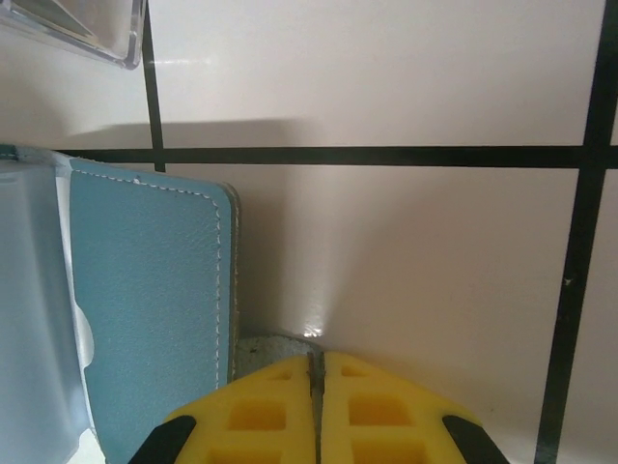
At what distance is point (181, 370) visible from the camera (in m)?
0.096

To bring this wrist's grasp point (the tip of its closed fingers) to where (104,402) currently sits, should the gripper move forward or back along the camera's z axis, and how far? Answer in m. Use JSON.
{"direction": "forward", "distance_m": 0.025}

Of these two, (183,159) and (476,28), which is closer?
(476,28)

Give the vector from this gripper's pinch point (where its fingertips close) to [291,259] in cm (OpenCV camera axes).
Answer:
(-0.6, -2.9, 0.2)

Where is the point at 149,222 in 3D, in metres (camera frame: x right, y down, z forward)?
(-0.038, -0.003, 0.090)

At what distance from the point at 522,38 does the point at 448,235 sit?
0.037m

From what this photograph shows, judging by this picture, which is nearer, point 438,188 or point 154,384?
point 438,188

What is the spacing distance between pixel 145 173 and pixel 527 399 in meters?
0.098

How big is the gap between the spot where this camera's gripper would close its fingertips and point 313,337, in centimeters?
1.0

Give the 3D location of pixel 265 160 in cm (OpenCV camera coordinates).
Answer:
(-1.0, -1.8, 9.1)

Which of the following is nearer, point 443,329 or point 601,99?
point 601,99

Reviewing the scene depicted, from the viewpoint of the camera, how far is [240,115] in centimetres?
9.1

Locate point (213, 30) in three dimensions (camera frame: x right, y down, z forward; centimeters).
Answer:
(-2.2, -4.8, 8.9)

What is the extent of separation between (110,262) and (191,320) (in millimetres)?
31

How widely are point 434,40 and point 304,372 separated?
0.070 meters

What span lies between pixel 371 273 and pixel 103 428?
104mm

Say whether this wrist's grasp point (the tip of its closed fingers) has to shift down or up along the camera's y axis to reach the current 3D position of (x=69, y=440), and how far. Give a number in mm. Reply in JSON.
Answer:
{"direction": "down", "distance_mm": 37}

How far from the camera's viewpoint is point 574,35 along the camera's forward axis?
63mm

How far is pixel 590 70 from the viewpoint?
0.206 ft

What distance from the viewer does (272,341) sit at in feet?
0.333

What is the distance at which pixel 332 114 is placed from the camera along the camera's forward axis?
0.269ft

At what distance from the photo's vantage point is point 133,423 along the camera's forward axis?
0.113 m

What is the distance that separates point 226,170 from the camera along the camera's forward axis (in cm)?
9.6

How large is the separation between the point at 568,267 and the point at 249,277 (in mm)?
71

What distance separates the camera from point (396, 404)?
0.069 m
